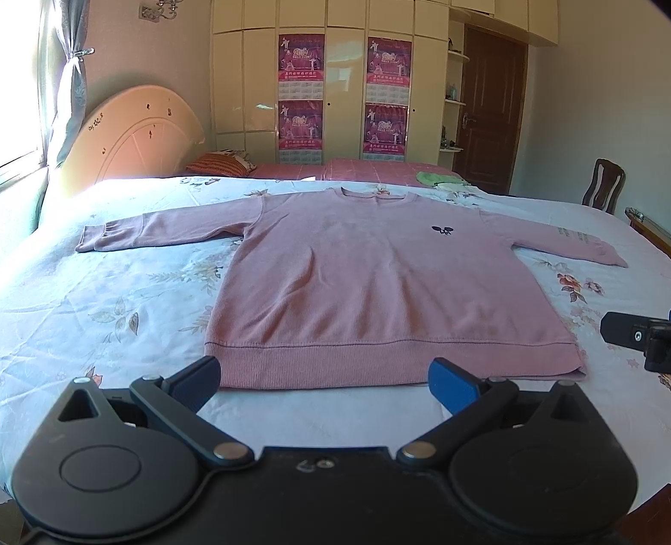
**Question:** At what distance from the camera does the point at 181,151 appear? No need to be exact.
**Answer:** 1.84 m

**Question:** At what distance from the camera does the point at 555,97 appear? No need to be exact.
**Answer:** 2.39 m

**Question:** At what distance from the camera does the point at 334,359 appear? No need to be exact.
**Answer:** 0.32 m

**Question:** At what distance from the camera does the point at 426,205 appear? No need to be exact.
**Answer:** 0.72 m

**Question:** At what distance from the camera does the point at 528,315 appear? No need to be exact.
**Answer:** 0.38 m

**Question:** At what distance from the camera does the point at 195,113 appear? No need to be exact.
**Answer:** 2.10 m

